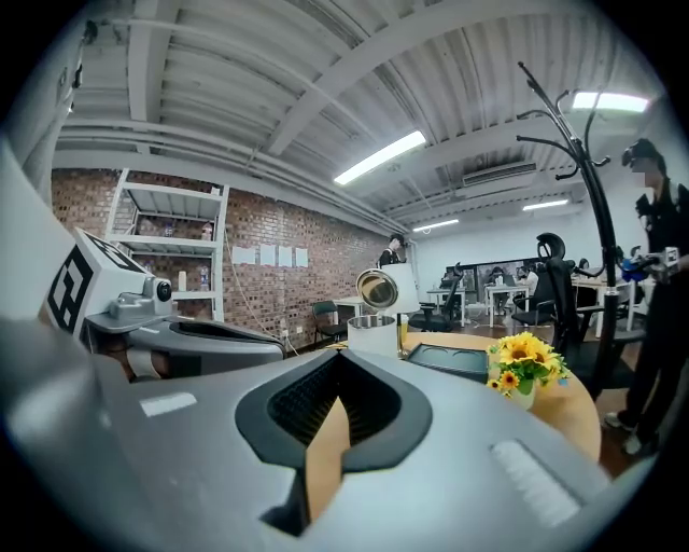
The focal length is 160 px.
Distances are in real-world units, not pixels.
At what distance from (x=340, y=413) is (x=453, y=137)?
302.5 centimetres

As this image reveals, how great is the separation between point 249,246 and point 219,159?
117.0 centimetres

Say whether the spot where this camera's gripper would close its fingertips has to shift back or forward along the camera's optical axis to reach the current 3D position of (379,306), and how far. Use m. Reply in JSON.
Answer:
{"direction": "forward", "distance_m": 0.372}

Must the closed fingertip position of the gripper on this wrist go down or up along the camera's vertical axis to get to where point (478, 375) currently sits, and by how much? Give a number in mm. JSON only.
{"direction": "down", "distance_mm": 215}

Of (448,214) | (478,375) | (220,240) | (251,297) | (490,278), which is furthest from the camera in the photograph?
(448,214)

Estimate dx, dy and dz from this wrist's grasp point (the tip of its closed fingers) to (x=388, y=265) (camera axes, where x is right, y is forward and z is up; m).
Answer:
(0.168, 0.476, 0.072)

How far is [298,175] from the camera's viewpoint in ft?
7.04

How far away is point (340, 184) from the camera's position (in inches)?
110.60

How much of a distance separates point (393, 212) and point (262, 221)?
303.4 cm

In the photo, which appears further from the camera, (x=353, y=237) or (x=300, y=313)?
(x=353, y=237)

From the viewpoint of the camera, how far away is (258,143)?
1695 mm

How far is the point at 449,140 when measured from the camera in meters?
1.70

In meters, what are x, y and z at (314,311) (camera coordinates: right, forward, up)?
(-0.446, 2.446, -0.616)

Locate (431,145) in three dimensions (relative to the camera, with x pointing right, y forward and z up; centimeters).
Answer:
(129.0, 189.2, 186.2)

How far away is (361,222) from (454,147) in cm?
242.2

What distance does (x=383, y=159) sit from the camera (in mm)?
1574

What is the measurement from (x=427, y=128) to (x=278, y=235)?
2579mm

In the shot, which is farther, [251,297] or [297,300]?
[297,300]

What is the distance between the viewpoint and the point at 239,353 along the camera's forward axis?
0.09 m

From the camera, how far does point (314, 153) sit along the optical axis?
2.14 m

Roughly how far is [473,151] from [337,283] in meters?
3.08

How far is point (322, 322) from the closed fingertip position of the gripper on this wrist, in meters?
2.79

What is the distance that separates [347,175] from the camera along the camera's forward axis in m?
1.88

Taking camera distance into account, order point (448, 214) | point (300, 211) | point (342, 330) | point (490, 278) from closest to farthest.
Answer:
point (342, 330) < point (300, 211) < point (490, 278) < point (448, 214)

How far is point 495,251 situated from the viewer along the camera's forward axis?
3.24m

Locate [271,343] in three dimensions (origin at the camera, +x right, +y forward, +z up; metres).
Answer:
(-0.052, 0.107, -0.052)

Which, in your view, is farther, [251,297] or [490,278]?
[490,278]
